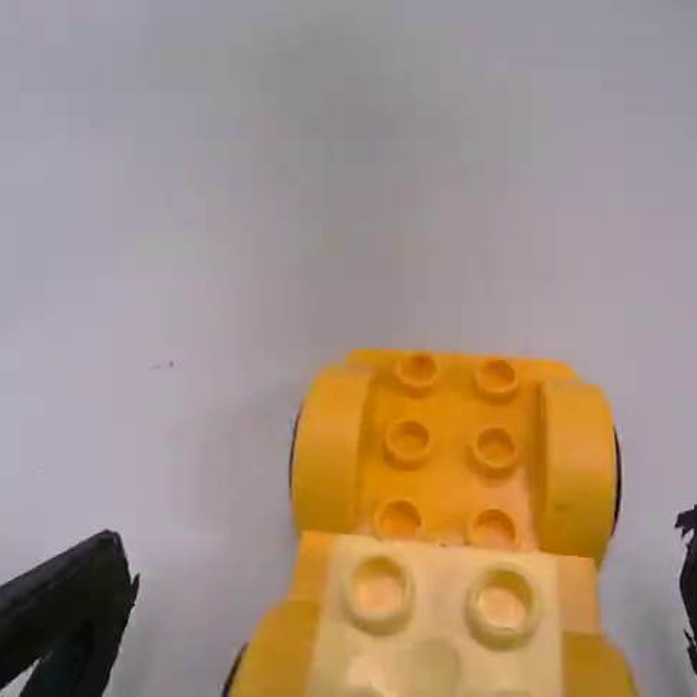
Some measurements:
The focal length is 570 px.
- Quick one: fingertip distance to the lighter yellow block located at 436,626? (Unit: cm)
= 2.1
